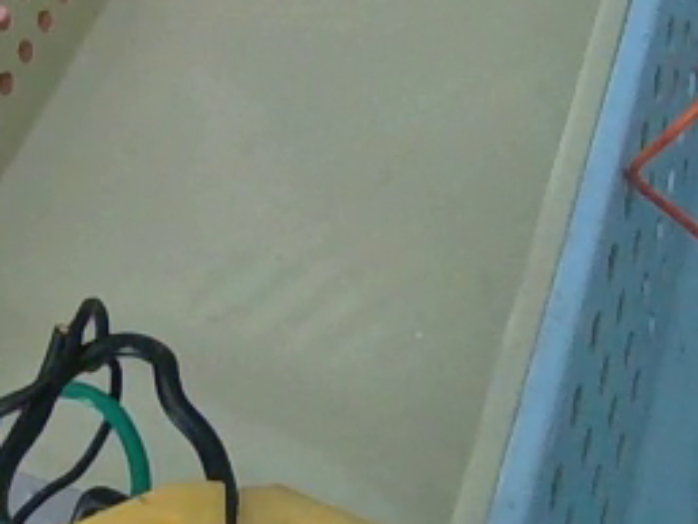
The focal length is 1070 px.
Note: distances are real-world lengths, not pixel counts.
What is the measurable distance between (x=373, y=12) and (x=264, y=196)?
0.079 meters

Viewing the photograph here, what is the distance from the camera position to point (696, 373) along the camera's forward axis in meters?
0.257

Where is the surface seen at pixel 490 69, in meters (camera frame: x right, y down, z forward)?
(0.042, -0.059, 0.325)

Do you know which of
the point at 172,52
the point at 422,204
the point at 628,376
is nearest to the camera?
the point at 628,376

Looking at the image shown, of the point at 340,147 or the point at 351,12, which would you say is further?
the point at 351,12

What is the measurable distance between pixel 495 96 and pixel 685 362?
0.099 m

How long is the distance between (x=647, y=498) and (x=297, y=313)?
98 mm

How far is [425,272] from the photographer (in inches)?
11.39

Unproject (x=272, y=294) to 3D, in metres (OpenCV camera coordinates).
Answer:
(-0.022, 0.009, 0.297)

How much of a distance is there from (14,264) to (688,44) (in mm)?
202

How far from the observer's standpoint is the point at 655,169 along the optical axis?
227mm

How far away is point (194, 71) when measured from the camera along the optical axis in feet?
1.164

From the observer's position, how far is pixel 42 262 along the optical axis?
322 millimetres

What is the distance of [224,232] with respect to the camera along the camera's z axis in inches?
12.31

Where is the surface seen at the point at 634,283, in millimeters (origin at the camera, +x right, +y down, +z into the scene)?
(55, 4, 218)

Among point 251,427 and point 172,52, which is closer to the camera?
point 251,427

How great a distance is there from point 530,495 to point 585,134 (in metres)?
0.070

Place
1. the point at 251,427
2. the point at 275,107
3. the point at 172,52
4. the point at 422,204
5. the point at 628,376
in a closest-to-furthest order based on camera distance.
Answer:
the point at 628,376, the point at 251,427, the point at 422,204, the point at 275,107, the point at 172,52

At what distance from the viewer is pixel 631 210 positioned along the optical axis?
0.212m

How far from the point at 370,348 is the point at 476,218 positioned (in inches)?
1.85

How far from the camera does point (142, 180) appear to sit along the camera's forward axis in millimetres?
331

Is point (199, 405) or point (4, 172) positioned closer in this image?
point (199, 405)

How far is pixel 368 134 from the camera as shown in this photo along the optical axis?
321mm
